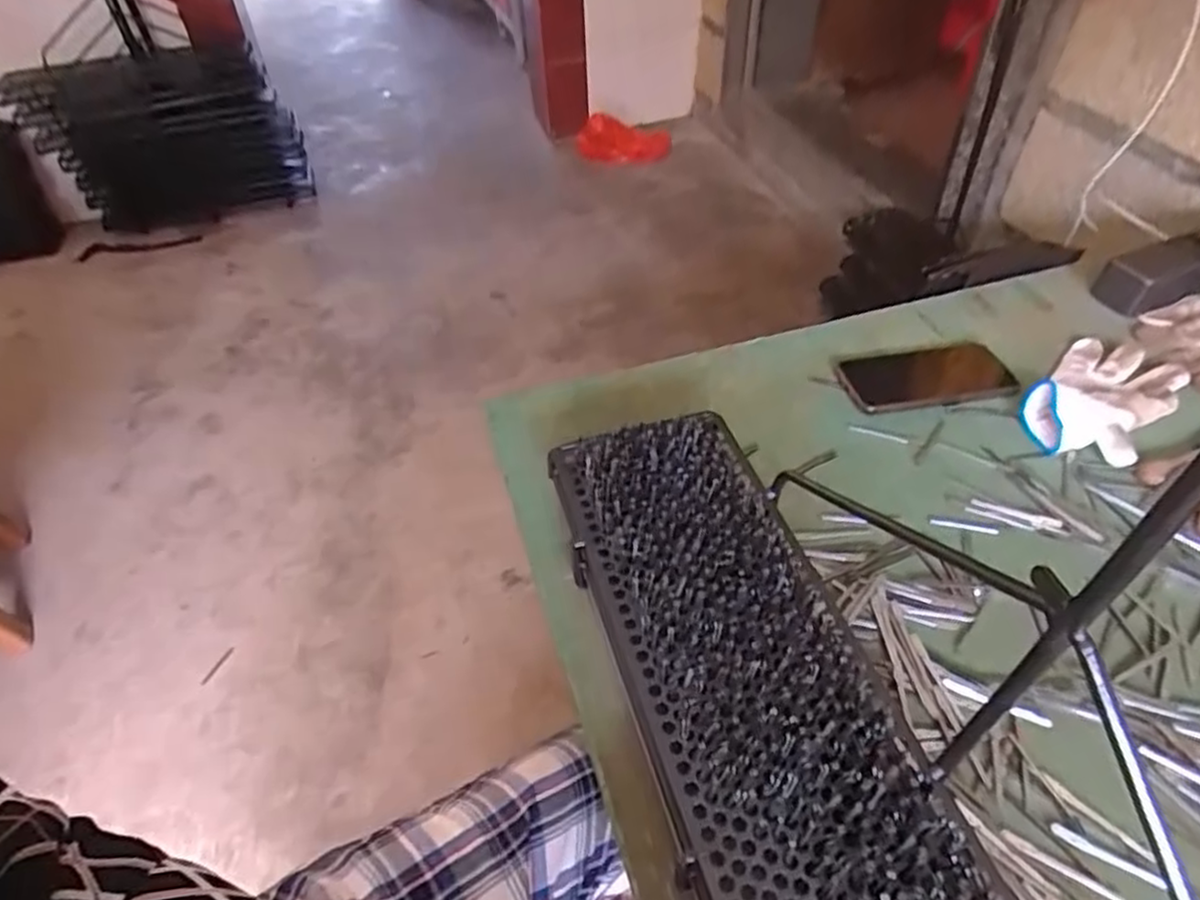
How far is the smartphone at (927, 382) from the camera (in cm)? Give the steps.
Edges: (842, 388), (1004, 364)
True size across the view ≈ 16.0 cm
Size in the image = sqrt((1004 - 842)^2 + (388 - 364)^2) = 164 px
Focal length ≈ 710 px
Depth = focal length * true size / size in the image = 710 * 16.0 / 164 = 69.3 cm
